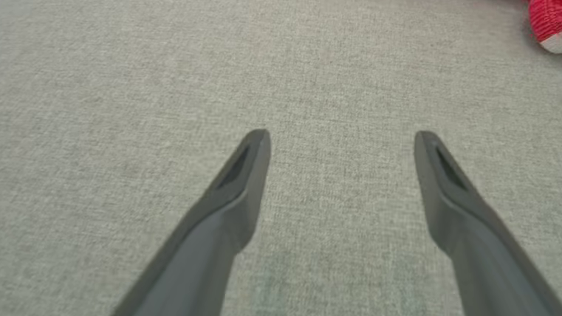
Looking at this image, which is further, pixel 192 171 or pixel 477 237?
pixel 192 171

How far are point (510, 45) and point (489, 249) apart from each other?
21.0cm

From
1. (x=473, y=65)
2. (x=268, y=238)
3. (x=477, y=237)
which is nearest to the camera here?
(x=477, y=237)

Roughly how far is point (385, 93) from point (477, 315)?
0.146m

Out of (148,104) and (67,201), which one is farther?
(148,104)

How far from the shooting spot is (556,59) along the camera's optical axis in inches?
8.13

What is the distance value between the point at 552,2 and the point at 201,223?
248 millimetres

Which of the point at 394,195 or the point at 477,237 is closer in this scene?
the point at 477,237

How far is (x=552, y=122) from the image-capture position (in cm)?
17.6

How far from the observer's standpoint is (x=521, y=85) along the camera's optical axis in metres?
0.193

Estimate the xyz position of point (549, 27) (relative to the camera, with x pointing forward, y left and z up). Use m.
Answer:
(0.199, -0.170, 0.082)

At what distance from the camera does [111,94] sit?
20.2cm

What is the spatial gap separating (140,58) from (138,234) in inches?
4.42

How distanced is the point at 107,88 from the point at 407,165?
163mm

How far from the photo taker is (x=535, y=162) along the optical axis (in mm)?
162

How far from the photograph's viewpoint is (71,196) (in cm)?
16.7

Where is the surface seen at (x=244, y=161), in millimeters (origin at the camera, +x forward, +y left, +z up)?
(95, 9, 0)

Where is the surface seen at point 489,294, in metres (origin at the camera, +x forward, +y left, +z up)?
(0.061, -0.037, -0.024)

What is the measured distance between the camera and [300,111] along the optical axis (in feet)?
0.615

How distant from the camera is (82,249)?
154 millimetres

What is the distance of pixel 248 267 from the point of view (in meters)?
0.146

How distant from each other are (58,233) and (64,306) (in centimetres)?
3.0

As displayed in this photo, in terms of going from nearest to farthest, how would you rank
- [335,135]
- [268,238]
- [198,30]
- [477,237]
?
[477,237] → [268,238] → [335,135] → [198,30]
